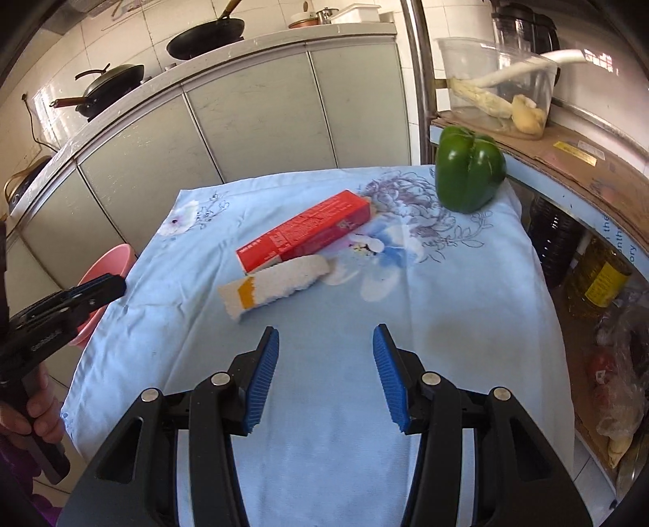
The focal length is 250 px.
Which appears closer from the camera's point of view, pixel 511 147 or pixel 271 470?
pixel 271 470

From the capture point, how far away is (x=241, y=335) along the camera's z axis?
7.60 inches

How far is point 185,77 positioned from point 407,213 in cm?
67.9

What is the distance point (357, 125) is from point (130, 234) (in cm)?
87.0

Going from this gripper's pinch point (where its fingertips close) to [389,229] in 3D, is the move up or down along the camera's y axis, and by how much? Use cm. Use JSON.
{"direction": "up", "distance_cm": 7.4}

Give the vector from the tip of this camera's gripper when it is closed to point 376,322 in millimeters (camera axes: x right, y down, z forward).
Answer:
(36, 4, 48)

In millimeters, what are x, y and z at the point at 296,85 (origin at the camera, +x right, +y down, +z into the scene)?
(-89, -563, 620)

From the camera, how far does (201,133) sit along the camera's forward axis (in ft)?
1.913

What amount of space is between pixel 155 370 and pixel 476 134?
38.1 cm

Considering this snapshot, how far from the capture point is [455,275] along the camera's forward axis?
0.187 metres

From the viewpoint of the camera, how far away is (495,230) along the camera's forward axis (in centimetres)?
20.4

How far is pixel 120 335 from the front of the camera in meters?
0.216

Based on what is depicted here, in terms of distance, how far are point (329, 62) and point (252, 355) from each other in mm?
866

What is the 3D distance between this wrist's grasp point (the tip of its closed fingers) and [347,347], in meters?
0.047

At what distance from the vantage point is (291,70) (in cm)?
58.0

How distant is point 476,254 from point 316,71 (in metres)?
0.756

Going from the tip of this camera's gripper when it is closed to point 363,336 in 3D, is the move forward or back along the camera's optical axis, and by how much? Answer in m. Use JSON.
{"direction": "forward", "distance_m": 0.043}

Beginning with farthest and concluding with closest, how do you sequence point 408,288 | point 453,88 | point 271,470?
point 453,88 > point 408,288 > point 271,470

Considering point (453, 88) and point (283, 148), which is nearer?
point (453, 88)

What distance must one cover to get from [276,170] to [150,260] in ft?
1.870

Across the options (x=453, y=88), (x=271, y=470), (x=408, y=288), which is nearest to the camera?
(x=271, y=470)

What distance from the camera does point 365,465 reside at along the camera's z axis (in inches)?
4.34

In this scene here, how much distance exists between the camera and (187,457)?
123 mm

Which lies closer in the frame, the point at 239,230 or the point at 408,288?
the point at 408,288

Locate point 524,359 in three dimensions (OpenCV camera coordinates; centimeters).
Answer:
(13.6, 6.3, 12.1)

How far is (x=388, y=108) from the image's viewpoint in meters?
0.803

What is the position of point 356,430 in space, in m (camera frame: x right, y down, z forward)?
(0.019, 0.098, 0.128)
